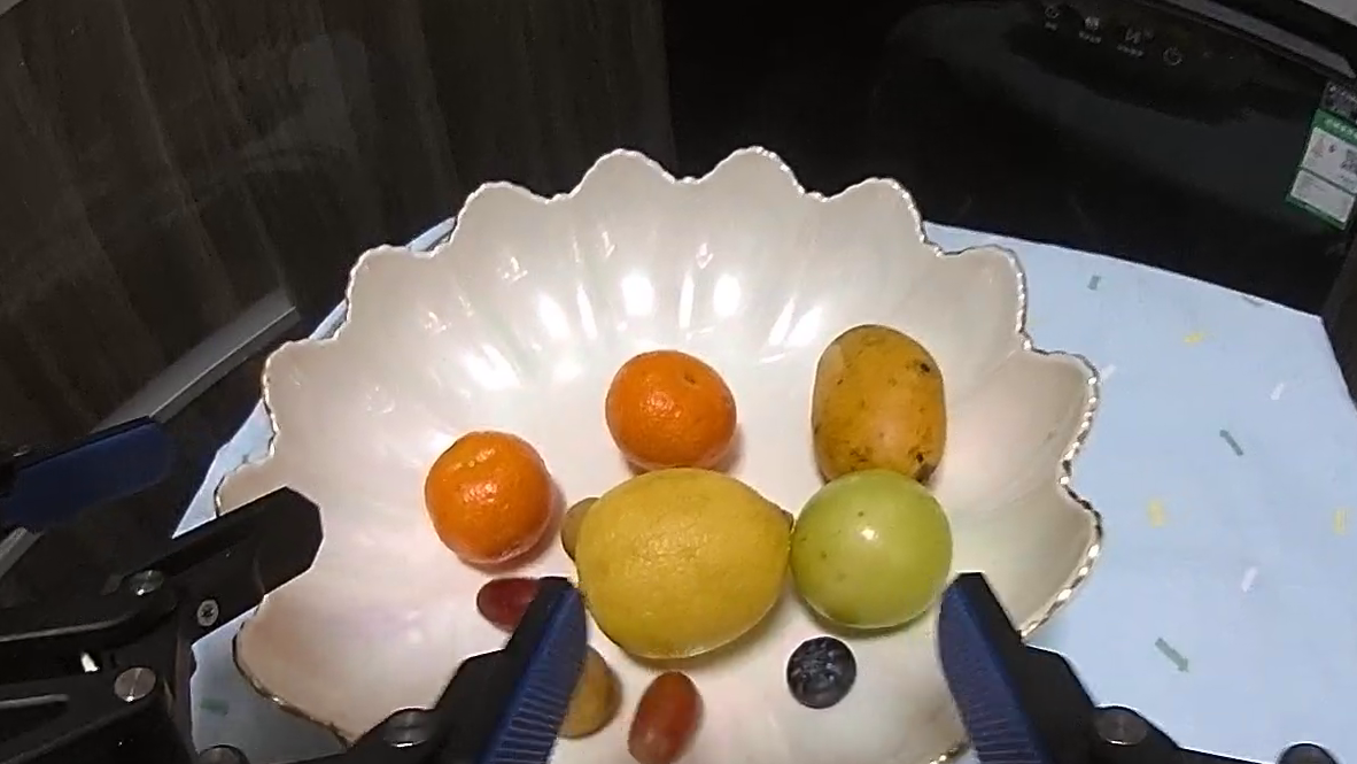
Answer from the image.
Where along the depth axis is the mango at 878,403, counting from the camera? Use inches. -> 9.1 inches
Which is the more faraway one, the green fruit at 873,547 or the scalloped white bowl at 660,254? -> the scalloped white bowl
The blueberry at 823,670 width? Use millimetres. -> 20 millimetres
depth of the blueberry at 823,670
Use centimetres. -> 19.0 centimetres
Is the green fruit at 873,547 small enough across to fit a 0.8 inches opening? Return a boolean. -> false
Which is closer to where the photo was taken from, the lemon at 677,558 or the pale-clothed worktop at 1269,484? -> the lemon
